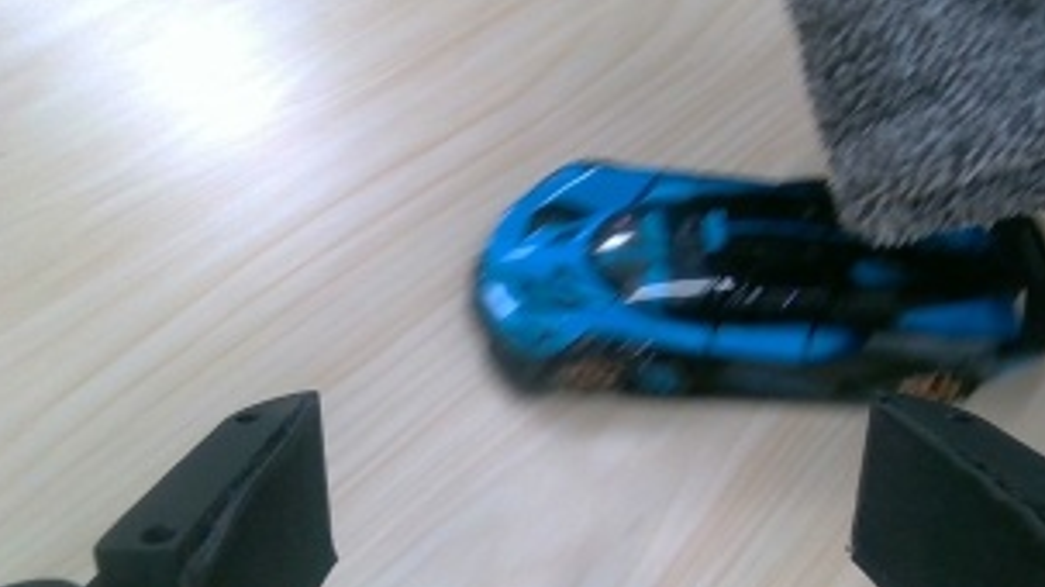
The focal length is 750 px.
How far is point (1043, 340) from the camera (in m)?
0.180
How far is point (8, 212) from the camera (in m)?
0.235
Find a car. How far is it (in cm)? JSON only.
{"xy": [750, 288], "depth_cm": 19.0}
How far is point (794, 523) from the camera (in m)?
0.190
